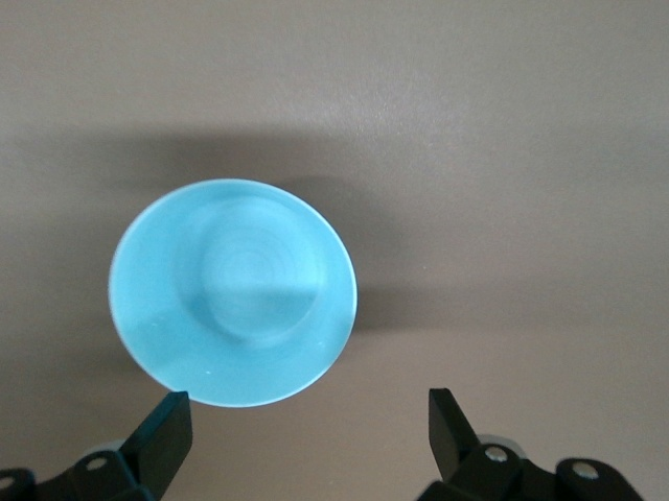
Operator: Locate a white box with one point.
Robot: Can't see any white box
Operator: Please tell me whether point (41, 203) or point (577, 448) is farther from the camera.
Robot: point (577, 448)
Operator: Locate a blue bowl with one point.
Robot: (232, 292)
